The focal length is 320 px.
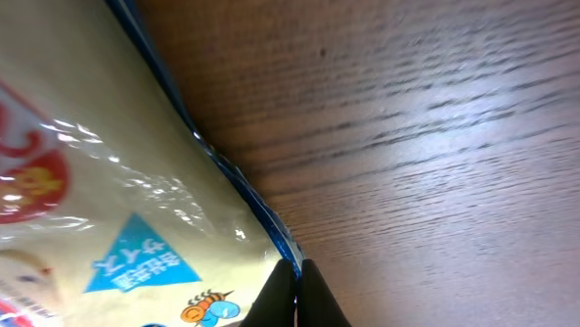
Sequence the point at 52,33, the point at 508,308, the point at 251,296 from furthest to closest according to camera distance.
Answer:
the point at 508,308, the point at 251,296, the point at 52,33

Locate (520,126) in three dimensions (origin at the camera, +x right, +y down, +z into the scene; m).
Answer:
(0.069, -0.011, 0.092)

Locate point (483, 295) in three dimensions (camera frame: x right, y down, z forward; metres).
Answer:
(0.092, 0.062, 0.148)

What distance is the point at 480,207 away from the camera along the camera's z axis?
0.112m

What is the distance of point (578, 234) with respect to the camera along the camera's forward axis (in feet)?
0.407

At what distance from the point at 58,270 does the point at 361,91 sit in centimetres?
11.2

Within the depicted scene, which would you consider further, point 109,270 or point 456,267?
point 456,267

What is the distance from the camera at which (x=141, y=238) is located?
99 mm

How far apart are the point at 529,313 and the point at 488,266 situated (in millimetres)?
57

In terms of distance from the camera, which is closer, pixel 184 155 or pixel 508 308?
pixel 184 155

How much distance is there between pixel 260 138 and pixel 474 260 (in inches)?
4.19

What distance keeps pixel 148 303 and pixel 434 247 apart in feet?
0.362

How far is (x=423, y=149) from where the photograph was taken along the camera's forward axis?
0.096 m

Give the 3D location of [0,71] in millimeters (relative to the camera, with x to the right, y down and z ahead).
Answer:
(-65, -20, 71)

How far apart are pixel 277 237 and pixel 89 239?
0.058 metres

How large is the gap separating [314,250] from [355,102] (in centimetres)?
6.2

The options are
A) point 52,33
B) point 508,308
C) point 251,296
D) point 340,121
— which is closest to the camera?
point 52,33

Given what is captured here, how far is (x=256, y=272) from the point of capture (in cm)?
11.0

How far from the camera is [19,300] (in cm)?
11.1

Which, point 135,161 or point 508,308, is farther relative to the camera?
point 508,308

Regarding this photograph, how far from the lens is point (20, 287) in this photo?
108 millimetres

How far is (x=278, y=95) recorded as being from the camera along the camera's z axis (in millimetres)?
83

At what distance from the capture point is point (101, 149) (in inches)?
3.29
